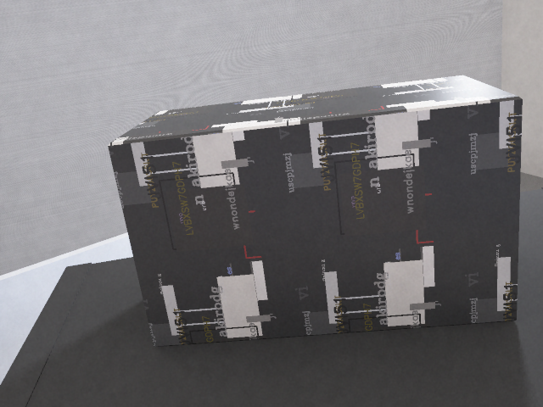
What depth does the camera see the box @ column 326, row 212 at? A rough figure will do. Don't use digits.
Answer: Seven inches.
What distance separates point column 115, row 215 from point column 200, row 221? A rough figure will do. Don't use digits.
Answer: One hundred nineteen inches.
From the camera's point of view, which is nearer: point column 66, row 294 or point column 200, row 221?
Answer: Point column 200, row 221.
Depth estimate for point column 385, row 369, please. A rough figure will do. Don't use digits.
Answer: Six inches.
